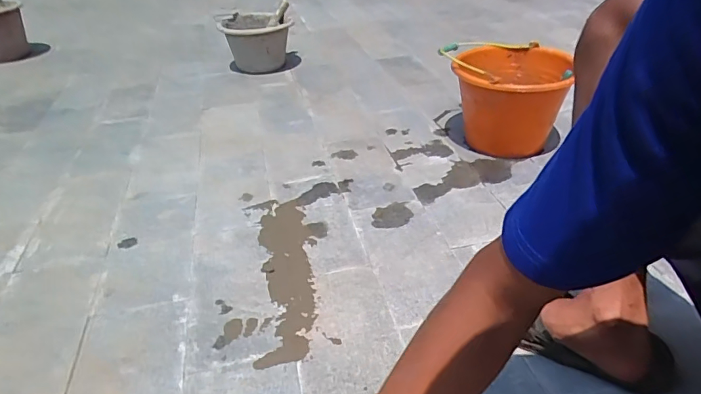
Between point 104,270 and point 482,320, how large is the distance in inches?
27.51

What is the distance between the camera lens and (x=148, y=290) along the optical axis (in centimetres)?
75.2

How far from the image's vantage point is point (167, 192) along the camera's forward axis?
0.983 m

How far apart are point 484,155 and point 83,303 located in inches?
34.55

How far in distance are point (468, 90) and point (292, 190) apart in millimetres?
452

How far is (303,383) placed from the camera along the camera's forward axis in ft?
1.960

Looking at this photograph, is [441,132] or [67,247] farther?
[441,132]

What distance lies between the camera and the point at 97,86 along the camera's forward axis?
1547 mm

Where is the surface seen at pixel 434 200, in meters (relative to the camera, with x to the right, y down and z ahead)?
(0.175, 0.007, 0.935)

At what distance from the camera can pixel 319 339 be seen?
2.154 feet

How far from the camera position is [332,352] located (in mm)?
638

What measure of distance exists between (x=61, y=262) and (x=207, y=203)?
0.281 meters

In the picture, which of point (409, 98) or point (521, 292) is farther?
point (409, 98)

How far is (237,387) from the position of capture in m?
0.598

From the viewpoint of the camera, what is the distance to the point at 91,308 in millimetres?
719

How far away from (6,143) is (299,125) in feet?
2.736

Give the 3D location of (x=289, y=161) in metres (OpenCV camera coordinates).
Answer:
(-0.146, -0.084, 1.076)

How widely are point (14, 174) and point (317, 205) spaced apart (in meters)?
0.776

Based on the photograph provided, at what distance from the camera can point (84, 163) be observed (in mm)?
1103

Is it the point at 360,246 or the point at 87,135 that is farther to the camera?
the point at 87,135

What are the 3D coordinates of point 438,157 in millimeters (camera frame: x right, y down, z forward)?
(211, -96, 1087)

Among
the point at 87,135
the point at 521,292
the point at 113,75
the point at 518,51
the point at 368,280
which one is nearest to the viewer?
the point at 521,292

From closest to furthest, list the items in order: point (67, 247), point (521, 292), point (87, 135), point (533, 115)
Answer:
point (521, 292) < point (67, 247) < point (533, 115) < point (87, 135)
